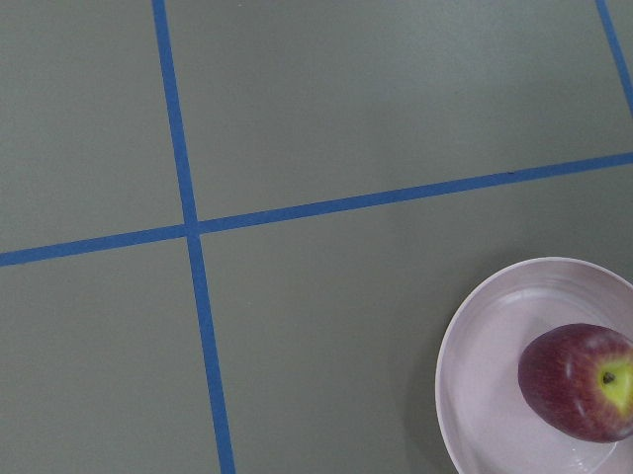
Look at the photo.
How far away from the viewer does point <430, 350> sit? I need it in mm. 353
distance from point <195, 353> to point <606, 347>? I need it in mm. 279
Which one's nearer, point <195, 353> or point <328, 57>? point <195, 353>
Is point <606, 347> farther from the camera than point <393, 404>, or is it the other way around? point <393, 404>
